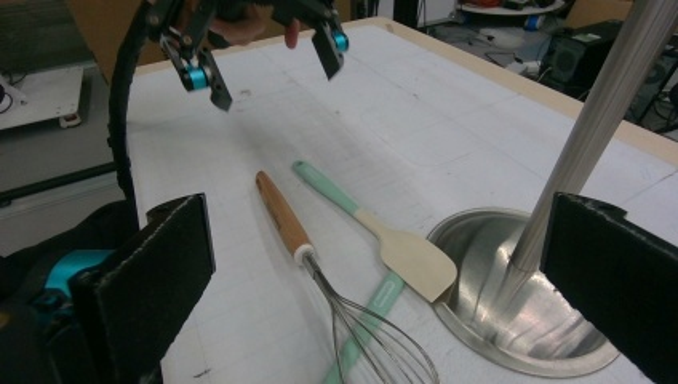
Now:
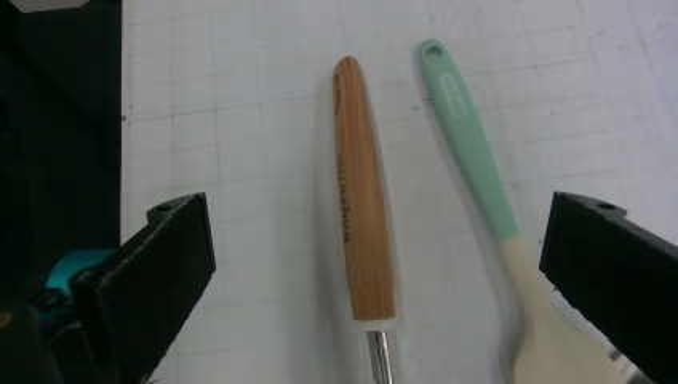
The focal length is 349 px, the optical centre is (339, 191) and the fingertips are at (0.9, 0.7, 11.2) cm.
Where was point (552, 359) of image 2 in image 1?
[395, 245]
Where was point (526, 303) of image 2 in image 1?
[375, 230]
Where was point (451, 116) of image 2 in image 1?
[314, 180]
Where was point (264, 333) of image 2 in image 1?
[249, 295]
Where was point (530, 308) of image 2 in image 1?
[377, 231]
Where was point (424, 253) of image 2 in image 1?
[322, 233]
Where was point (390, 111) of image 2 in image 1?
[287, 189]
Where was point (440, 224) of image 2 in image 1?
[326, 221]
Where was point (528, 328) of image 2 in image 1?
[380, 241]
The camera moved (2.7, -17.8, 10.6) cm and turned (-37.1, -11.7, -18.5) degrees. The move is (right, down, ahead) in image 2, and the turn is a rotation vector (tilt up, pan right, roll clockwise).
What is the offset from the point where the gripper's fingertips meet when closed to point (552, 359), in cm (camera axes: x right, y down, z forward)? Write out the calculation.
In image 1: (395, 245)
Lens distortion: small
Without the rotation = (395, 245) rotated by (37.1, 11.7, 18.5) degrees = (500, 36)
Shift in y = 36 − 359 = -323 px
Pixels from centre = 36 − 191 = -155 px
Depth = (focal length × move down − pixels from centre × move ahead) ÷ shift = (349 × (-17.8) − (-155) × 10.6) ÷ (-323) = (-6212.2 − (-1643)) ÷ (-323) = -4569.2 ÷ (-323) = 14.1 cm
Right of the camera = (x − centre x) × depth ÷ focal length = (552 − 339) × 14.1 ÷ 349 = 8.6 cm
Down from the camera = (y − centre y) × depth ÷ focal length = (359 − 191) × 14.1 ÷ 349 = 6.8 cm
From the fingertips = (right, down, depth) − fingertips = (8.6, 6.8, 14.1) − (0.9, 0.7, 11.2) = (7.7, 6.1, 2.9) cm
Between the fingers? no
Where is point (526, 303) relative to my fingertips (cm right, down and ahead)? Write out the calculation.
In image 1: (375, 230)
Lens distortion: small
Without the rotation = (375, 230) rotated by (37.1, 11.7, 18.5) degrees = (487, 10)
Shift in y = 10 − 303 = -293 px
Pixels from centre = 10 − 191 = -181 px
Depth = (focal length × move down − pixels from centre × move ahead) ÷ shift = (349 × (-17.8) − (-181) × 10.6) ÷ (-293) = (-6212.2 − (-1918.6)) ÷ (-293) = -4293.6 ÷ (-293) = 14.7 cm
Right of the camera = (x − centre x) × depth ÷ focal length = (526 − 339) × 14.7 ÷ 349 = 7.9 cm
Down from the camera = (y − centre y) × depth ÷ focal length = (303 − 191) × 14.7 ÷ 349 = 4.7 cm
From the fingertips = (right, down, depth) − fingertips = (7.9, 4.7, 14.7) − (0.9, 0.7, 11.2) = (7.0, 4.0, 3.5) cm
Between the fingers? no
